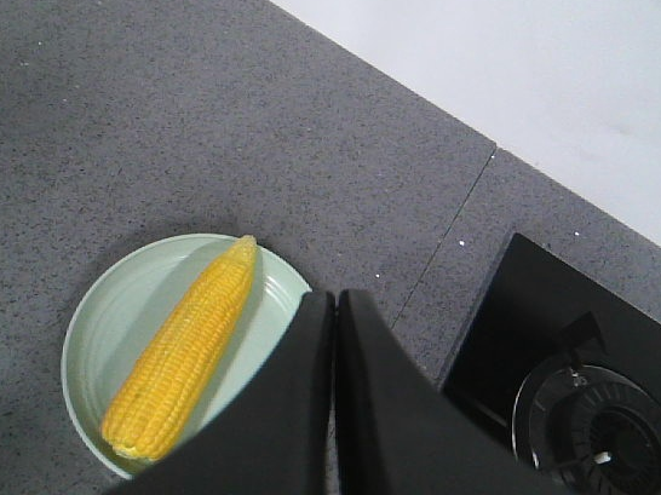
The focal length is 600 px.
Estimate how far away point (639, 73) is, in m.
0.56
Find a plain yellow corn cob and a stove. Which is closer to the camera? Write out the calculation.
Plain yellow corn cob: pixel (147, 416), depth ≈ 39.7 cm
Stove: pixel (593, 392), depth ≈ 50.0 cm
Compare the depths: 39.7 < 50.0
Closer to the camera: plain yellow corn cob
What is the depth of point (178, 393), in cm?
41.0
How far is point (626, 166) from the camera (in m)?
0.63
